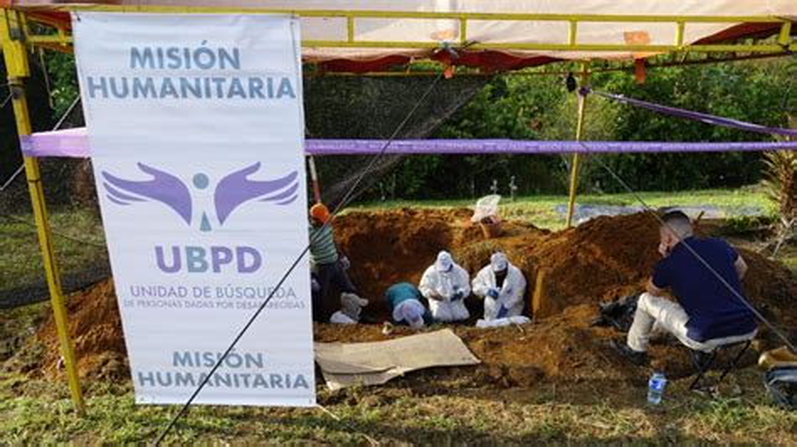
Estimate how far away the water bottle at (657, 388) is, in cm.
393.2
